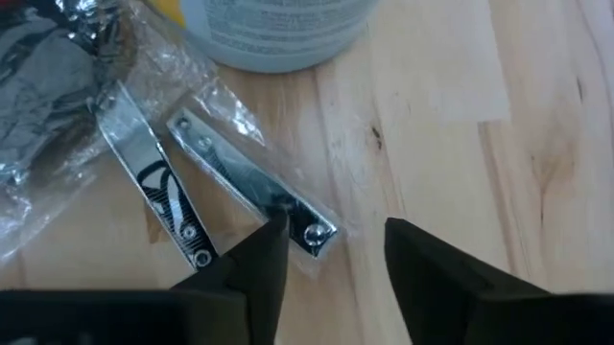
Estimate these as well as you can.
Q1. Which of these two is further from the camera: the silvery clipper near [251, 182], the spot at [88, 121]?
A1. the silvery clipper near [251, 182]

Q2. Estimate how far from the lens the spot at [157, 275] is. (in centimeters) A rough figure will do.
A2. about 12 centimetres

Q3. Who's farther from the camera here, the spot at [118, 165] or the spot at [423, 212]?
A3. the spot at [423, 212]

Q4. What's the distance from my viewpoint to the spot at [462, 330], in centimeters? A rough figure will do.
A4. about 6 centimetres

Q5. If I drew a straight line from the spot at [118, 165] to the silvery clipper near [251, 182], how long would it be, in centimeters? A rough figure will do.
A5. about 5 centimetres

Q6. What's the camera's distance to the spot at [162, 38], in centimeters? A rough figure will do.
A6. about 12 centimetres

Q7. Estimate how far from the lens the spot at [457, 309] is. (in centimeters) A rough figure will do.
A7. about 6 centimetres

